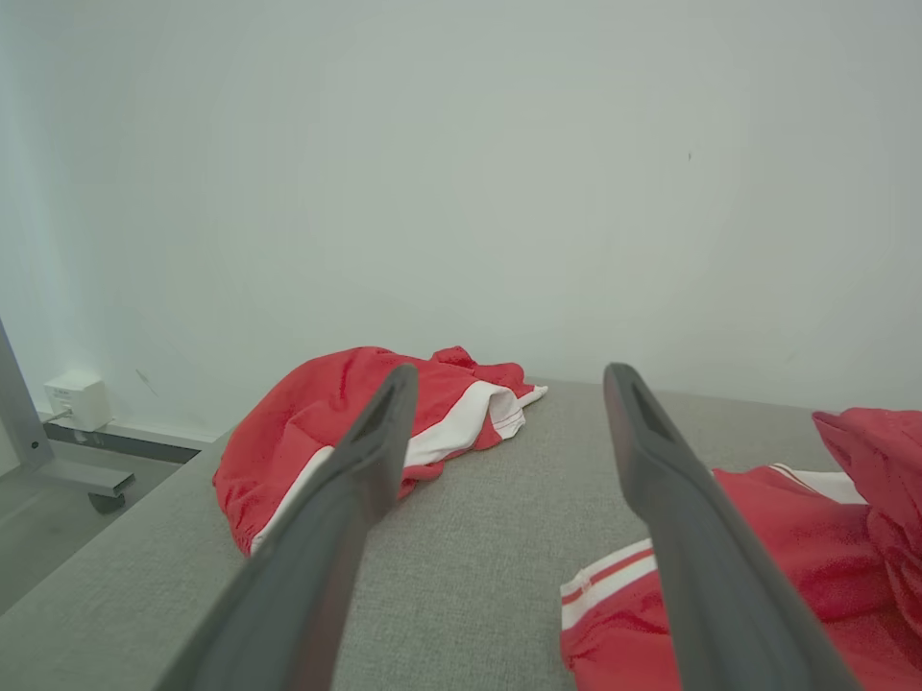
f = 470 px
**How is the grey metal bar positioned relative to the camera? Give its x, y, z in cm, where the axes are x right, y forward, z up.**
-76.6, 68.5, -3.2

